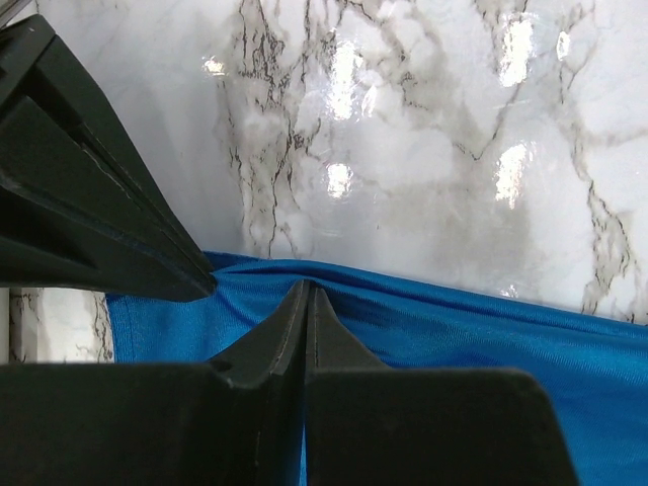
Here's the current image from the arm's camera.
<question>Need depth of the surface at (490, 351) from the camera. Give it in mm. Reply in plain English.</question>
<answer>The surface at (490, 351) sits 141 mm from the camera.</answer>
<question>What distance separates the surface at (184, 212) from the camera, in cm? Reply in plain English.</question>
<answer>The distance from the camera to the surface at (184, 212) is 16.2 cm.</answer>
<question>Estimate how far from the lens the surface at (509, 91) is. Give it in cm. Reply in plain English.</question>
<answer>The surface at (509, 91) is at a depth of 14.0 cm.</answer>
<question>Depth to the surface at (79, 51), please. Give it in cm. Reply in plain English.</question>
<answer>The camera is separated from the surface at (79, 51) by 16.5 cm.</answer>
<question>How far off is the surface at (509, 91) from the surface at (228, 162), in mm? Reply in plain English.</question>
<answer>As the crow flies, the surface at (228, 162) to the surface at (509, 91) is 108 mm.</answer>
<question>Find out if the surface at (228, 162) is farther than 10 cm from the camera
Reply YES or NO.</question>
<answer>YES</answer>
